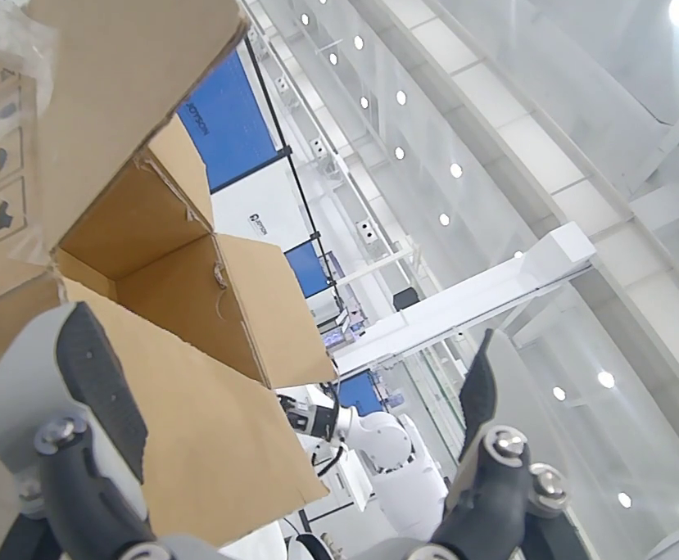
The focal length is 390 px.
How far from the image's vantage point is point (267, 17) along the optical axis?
7.101 meters

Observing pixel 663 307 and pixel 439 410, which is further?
pixel 439 410

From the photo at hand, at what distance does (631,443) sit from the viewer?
16.425 ft

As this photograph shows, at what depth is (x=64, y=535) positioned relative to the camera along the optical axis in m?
0.058

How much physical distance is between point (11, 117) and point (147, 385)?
0.541 feet

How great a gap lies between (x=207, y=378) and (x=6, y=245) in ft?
0.448

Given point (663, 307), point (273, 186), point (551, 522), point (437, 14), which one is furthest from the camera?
point (437, 14)

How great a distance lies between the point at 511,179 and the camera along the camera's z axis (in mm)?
5308

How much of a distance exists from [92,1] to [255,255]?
38.6cm

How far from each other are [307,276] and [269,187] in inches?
59.14

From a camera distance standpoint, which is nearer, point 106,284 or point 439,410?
point 106,284

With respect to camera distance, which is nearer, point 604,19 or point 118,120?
point 118,120

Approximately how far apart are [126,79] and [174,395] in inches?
5.69

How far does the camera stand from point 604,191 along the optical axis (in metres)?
4.704

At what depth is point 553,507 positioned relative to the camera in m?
0.078

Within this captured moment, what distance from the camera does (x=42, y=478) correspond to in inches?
2.50

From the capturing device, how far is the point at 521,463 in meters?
0.079

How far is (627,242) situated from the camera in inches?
177.74

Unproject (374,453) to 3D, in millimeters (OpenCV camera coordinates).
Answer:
(60, 288, 638)

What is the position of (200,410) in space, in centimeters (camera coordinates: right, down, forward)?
(-7.8, 7.4, 20.9)

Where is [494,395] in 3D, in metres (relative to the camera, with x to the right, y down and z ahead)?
(0.038, 0.029, 0.099)

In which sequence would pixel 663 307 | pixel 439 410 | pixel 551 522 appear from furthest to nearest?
pixel 439 410
pixel 663 307
pixel 551 522

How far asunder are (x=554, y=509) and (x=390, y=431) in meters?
0.604
